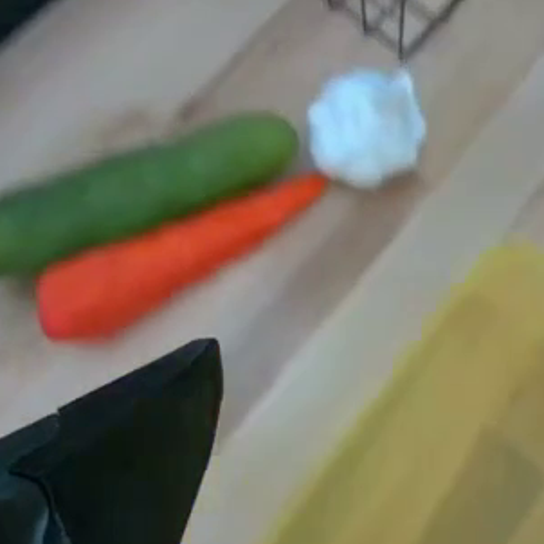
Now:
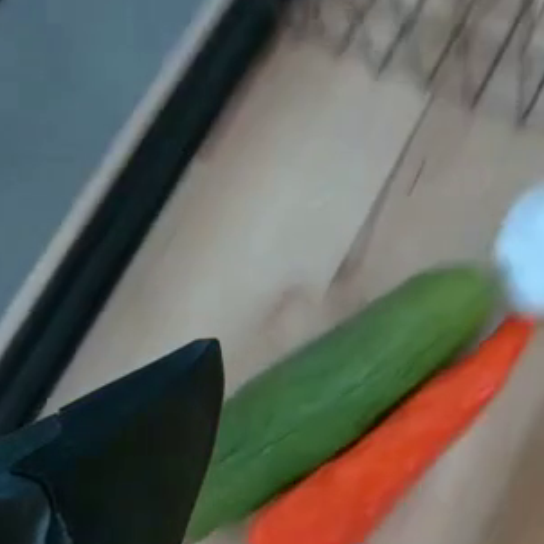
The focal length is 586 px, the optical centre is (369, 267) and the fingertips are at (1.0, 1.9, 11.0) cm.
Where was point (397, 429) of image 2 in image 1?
[188, 230]
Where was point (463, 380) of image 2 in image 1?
[256, 208]
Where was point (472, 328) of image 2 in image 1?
[274, 169]
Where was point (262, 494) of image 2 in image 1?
[51, 252]
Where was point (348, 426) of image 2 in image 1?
[147, 217]
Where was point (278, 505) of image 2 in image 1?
[66, 267]
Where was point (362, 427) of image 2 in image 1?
[159, 221]
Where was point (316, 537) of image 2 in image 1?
[99, 301]
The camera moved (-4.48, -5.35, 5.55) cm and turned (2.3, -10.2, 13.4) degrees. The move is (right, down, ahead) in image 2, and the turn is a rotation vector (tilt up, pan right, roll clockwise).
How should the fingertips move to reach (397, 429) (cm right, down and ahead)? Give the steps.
In image 1: (188, 230)
Lens distortion: small
Without the rotation = (188, 230) rotated by (-2.3, 10.2, -13.4) degrees = (296, 284)
Shift in y = 284 − 429 = -145 px
Pixels from centre = 284 − 267 = 17 px
Depth = (focal length × move down − pixels from centre × move ahead) / shift = (586 × (-5.35) − 17 × 5.55) / (-145) = (-3135.1 − 94.35) / (-145) = -3229.45 / (-145) = 22.3 cm
Right of the camera = (x − centre x) × depth / focal length = (397 − 369) × 22.3 / 586 = 1.1 cm
Down from the camera = (y − centre y) × depth / focal length = (429 − 267) × 22.3 / 586 = 6.2 cm
From the fingertips = (right, down, depth) − fingertips = (1.1, 6.2, 22.3) − (1.0, 1.9, 11.0) = (0.1, 4.3, 11.3) cm
If I closed now, would that point be between the fingertips? no
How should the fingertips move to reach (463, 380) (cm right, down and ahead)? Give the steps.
In image 1: (256, 208)
Lens distortion: small
Without the rotation = (256, 208) rotated by (-2.3, 10.2, -13.4) degrees = (353, 248)
Shift in y = 248 − 380 = -132 px
Pixels from centre = 248 − 267 = -19 px
Depth = (focal length × move down − pixels from centre × move ahead) / shift = (586 × (-5.35) − (-19) × 5.55) / (-132) = (-3135.1 − (-105.45)) / (-132) = -3029.65 / (-132) = 23.0 cm
Right of the camera = (x − centre x) × depth / focal length = (463 − 369) × 23.0 / 586 = 3.7 cm
Down from the camera = (y − centre y) × depth / focal length = (380 − 267) × 23.0 / 586 = 4.4 cm
From the fingertips = (right, down, depth) − fingertips = (3.7, 4.4, 23.0) − (1.0, 1.9, 11.0) = (2.7, 2.5, 12.0) cm
If I closed now, would that point be between the fingertips? no
